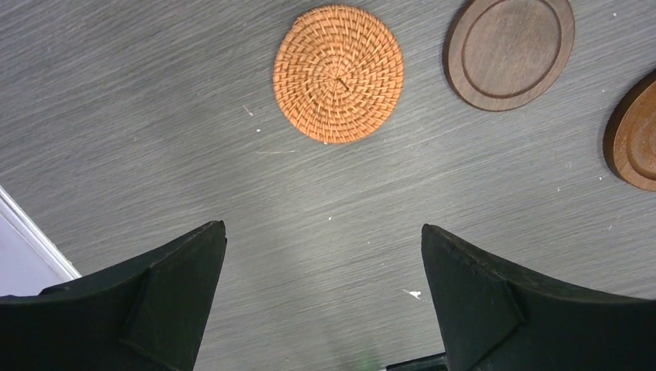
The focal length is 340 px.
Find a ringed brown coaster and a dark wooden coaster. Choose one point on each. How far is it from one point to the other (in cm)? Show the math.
Ringed brown coaster: at (338, 69), depth ≈ 24.8 cm
Dark wooden coaster: at (630, 138), depth ≈ 26.2 cm
Gap in the image plane ≈ 23.7 cm
Depth gap = 26.2 - 24.8 = 1.4 cm
Straight-line distance = √(gap in the image plane² + depth gap²) = √(23.7² + 1.4²) = 23.7 cm
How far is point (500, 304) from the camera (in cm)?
8.1
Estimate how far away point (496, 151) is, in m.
0.279
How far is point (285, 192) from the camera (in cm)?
30.0
